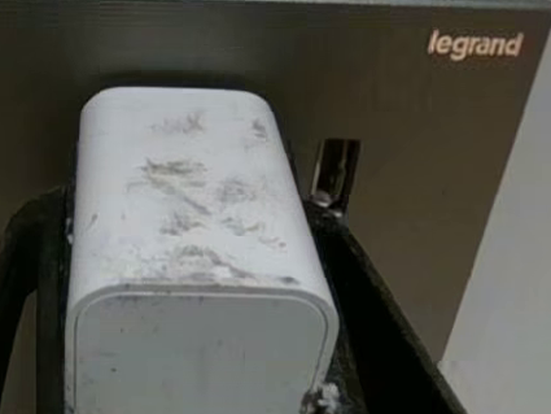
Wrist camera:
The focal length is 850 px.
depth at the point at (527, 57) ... 12.8 centimeters
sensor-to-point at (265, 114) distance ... 11.7 centimeters
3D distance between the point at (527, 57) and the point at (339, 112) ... 2.6 centimeters
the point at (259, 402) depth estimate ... 9.7 centimeters
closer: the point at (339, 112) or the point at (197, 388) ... The point at (197, 388)
